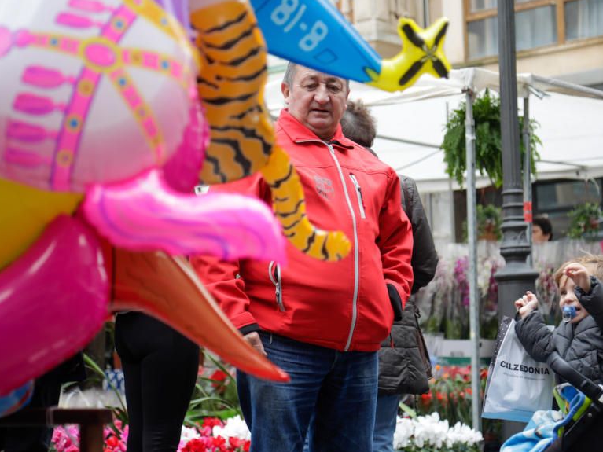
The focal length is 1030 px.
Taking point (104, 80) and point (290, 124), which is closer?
point (104, 80)

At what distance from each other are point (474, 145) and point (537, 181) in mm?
7692

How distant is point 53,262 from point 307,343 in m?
1.92

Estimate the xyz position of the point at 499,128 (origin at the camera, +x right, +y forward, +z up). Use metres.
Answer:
(1.47, 7.63, 0.72)

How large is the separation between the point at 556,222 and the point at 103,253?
13.4m

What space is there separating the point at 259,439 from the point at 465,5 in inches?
557

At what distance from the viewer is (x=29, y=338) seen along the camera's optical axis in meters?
1.42

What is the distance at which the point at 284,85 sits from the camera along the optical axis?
3.71 meters

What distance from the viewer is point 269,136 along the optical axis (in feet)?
5.76

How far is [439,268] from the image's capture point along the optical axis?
8837mm

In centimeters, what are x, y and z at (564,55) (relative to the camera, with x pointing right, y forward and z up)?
(396, 1539, 256)

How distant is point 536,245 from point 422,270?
4.67m

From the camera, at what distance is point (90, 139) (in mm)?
1380

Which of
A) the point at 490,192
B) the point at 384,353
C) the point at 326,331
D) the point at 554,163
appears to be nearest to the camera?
the point at 326,331

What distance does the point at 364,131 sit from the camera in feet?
14.7

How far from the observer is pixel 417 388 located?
443cm

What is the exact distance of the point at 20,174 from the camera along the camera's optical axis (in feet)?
4.49

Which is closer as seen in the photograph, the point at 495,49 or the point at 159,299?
the point at 159,299

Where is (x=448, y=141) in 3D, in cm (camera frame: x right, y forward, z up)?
(110, 769, 63)

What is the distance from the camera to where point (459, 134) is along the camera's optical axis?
7.62 metres

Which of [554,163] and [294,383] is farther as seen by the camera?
[554,163]

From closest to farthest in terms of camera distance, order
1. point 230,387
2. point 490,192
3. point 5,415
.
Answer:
point 5,415 < point 230,387 < point 490,192

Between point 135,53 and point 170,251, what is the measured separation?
280mm
